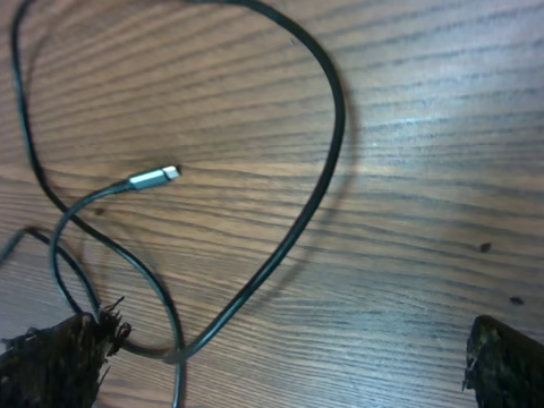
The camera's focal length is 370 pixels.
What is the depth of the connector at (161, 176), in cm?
22.7
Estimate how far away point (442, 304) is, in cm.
17.1
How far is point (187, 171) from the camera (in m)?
0.219
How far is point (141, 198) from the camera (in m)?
0.239
